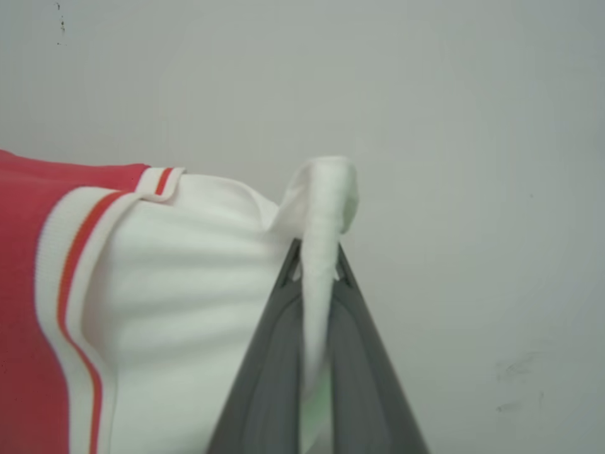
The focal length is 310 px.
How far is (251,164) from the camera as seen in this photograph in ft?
1.187

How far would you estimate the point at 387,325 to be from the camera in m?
0.416

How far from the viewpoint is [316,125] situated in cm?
35.9

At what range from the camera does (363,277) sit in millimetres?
398
